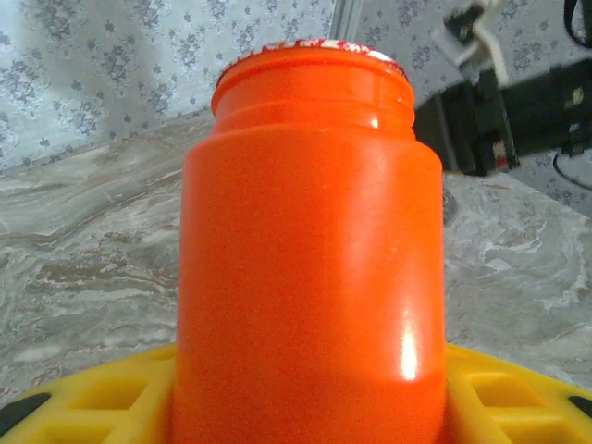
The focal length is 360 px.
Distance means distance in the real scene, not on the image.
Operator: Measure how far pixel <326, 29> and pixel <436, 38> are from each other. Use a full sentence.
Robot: Pixel <436, 38> lies at a distance from pixel <326, 29> of about 0.57 m.
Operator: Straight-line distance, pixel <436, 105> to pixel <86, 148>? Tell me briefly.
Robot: The estimated distance from pixel <86, 148> to pixel <436, 105> is 0.48 m.
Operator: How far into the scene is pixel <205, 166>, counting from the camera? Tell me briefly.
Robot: Pixel <205, 166> lies at roughly 0.06 m from the camera.
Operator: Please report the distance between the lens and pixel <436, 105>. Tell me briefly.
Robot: Judging by eye, pixel <436, 105> is 0.25 m from the camera.
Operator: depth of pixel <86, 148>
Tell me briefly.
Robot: The camera sees pixel <86, 148> at a depth of 0.51 m.
